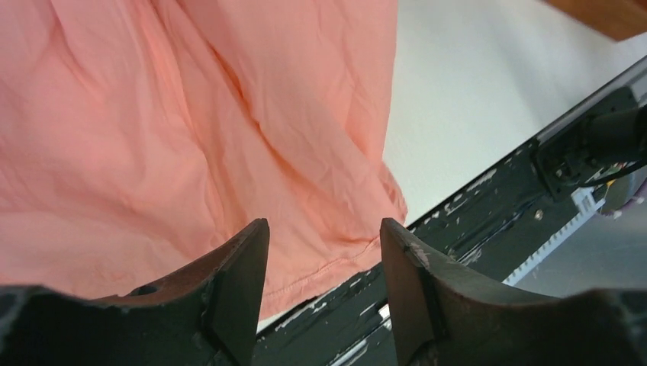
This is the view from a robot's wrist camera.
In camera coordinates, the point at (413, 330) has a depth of 96 mm.
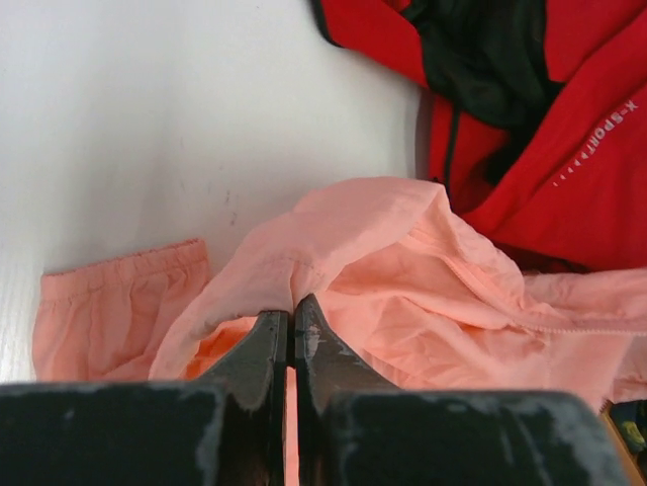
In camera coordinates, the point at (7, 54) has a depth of 246 mm.
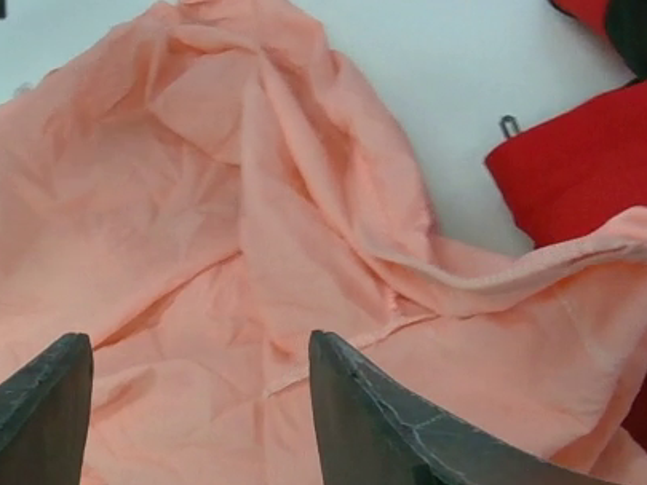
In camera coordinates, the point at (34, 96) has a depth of 446 mm.
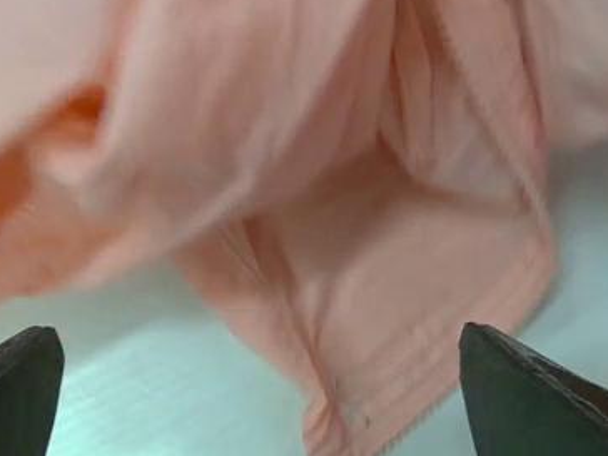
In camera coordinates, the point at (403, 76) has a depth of 206 mm.
